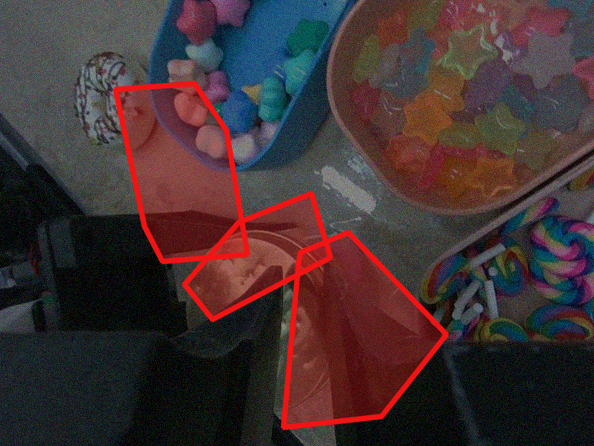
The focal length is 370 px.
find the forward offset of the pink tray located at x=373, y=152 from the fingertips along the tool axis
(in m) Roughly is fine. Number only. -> 0.05
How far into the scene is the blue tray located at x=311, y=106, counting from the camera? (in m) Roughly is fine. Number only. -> 0.18
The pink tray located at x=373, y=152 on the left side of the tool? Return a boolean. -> false
